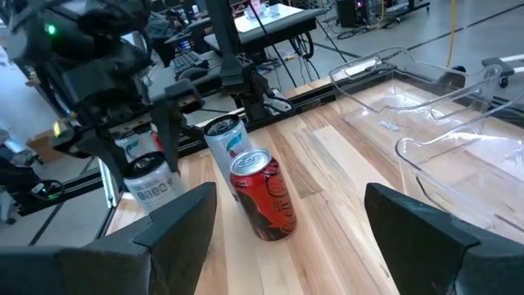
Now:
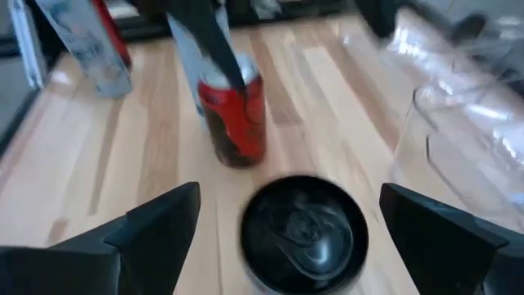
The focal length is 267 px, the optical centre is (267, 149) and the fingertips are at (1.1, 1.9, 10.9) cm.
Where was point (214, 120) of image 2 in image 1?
[247, 202]
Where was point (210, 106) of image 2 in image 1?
[241, 189]
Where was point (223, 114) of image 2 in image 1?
[251, 194]
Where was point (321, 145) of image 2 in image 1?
[343, 207]
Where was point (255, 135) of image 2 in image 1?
[280, 207]
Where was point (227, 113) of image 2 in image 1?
[254, 193]
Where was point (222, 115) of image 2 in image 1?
[251, 196]
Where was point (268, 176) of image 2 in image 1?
[302, 241]
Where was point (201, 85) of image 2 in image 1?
[232, 176]
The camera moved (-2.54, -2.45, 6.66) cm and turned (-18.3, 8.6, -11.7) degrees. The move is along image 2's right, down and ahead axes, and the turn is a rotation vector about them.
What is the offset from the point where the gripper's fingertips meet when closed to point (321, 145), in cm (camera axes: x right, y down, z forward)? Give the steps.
Match in image 1: (343, 207)
Lens distortion: small
Corrected for the turn = (343, 207) rotated by (18.3, -8.6, 11.7) degrees = (296, 130)
Shift in x = 296 - 321 = -25 px
Pixels from centre = 296 - 267 = 29 px
Depth = (focal length · move right - pixels from centre · move ahead) / shift = (267 · (-2.54) - 29 · 6.66) / (-25) = (-678.18 - 193.14) / (-25) = -871.32 / (-25) = 34.9 cm
Right of the camera = (x - centre x) · depth / focal length = (321 - 267) · 34.9 / 267 = 7.1 cm
Down from the camera = (y - centre y) · depth / focal length = (145 - 149) · 34.9 / 267 = -0.5 cm
Offset = (right, down, depth) - fingertips = (7.1, -0.5, 34.9) - (1.1, 1.9, 10.9) = (6.0, -2.4, 24.0) cm
Between the fingers? no
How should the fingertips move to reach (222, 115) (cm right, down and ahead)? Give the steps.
Match in image 1: (251, 196)
Lens distortion: small
Corrected for the turn = (251, 196) rotated by (18.3, -8.6, 11.7) degrees = (210, 102)
Shift in y = 102 - 115 = -13 px
Pixels from centre = 102 - 149 = -47 px
Depth = (focal length · move down - pixels from centre · move ahead) / shift = (267 · (-2.45) - (-47) · 6.66) / (-13) = (-654.15 - (-313.02)) / (-13) = -341.13 / (-13) = 26.2 cm
Right of the camera = (x - centre x) · depth / focal length = (222 - 267) · 26.2 / 267 = -4.4 cm
Down from the camera = (y - centre y) · depth / focal length = (115 - 149) · 26.2 / 267 = -3.3 cm
Offset = (right, down, depth) - fingertips = (-4.4, -3.3, 26.2) - (1.1, 1.9, 10.9) = (-5.5, -5.2, 15.3) cm
Between the fingers? no
